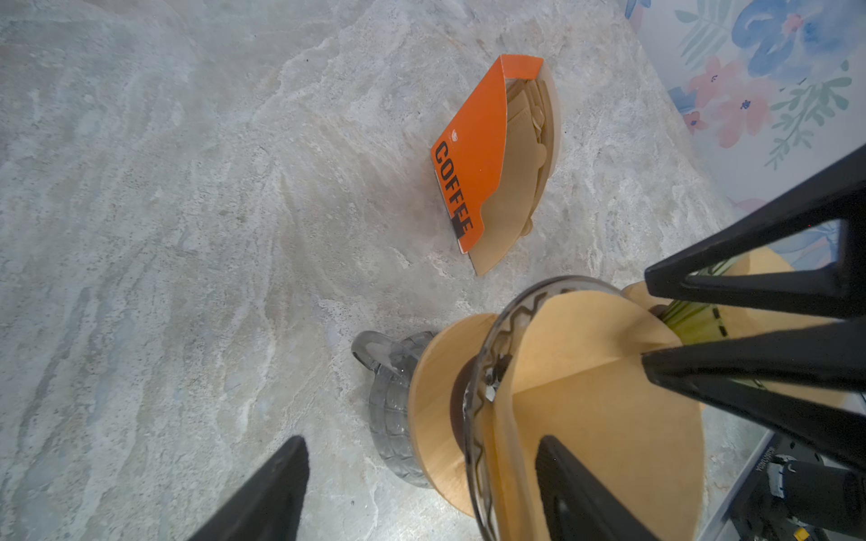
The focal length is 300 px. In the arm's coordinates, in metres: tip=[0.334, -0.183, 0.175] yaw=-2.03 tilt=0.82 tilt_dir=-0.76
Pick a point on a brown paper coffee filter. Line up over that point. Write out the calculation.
Brown paper coffee filter: pixel (647, 427)
Spot straight below the gripper: (359, 408)
Offset right in the image ≈ 0.099 m
Offset up in the image ≈ 0.002 m
Image right, in the arm's axes = (cos(yaw), sin(yaw)) = (cos(-2.03), sin(-2.03)) = (-0.443, -0.896)
Image up, in the arm's axes = (-sin(yaw), cos(yaw)) = (0.896, -0.443)
Move = offset right × image right + offset up × image up = 0.099 × (-0.443, -0.896) + 0.002 × (0.896, -0.443) = (-0.042, -0.090) m
New position = tip + move = (0.334, -0.183) + (-0.042, -0.090) = (0.292, -0.273) m
Length of the move = √((-0.042)² + (-0.090)²) = 0.099 m
Already lined up (within 0.02 m)? 0.099 ≥ 0.02, so no
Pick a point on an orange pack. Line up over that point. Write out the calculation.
Orange pack: pixel (494, 153)
Spot straight below the gripper: (359, 408)
Offset right in the image ≈ 0.086 m
Offset up in the image ≈ 0.183 m
Image right, in the arm's axes = (cos(yaw), sin(yaw)) = (cos(-2.03), sin(-2.03)) = (-0.443, -0.896)
Image up, in the arm's axes = (-sin(yaw), cos(yaw)) = (0.896, -0.443)
Move = offset right × image right + offset up × image up = 0.086 × (-0.443, -0.896) + 0.183 × (0.896, -0.443) = (0.126, -0.158) m
New position = tip + move = (0.334, -0.183) + (0.126, -0.158) = (0.460, -0.341) m
Length of the move = √(0.126² + (-0.158)²) = 0.202 m
Already lined up (within 0.02 m)? 0.202 ≥ 0.02, so no
